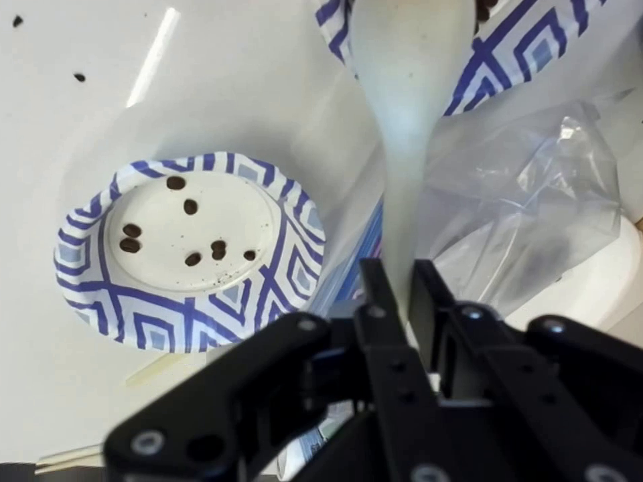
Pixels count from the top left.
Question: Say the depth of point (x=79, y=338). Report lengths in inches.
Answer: Around 13.5 in.

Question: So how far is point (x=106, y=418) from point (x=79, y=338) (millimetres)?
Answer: About 109 mm, straight-line.

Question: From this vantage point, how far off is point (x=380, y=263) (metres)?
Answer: The depth is 0.163 m.

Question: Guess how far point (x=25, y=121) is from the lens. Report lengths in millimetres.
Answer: Somewhere near 237 mm.

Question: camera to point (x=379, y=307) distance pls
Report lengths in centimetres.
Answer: Around 13.0 cm.

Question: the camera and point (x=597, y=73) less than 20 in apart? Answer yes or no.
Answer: yes

